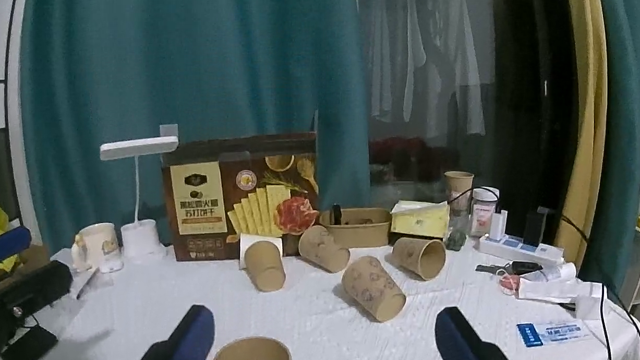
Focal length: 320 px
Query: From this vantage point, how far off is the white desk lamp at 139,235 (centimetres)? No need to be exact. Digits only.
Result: 67
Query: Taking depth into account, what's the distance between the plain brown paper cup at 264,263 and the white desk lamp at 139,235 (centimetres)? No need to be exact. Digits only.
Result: 35
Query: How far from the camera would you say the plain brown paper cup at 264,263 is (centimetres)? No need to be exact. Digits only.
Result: 55
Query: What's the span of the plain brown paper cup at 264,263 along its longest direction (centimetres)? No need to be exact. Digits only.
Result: 10
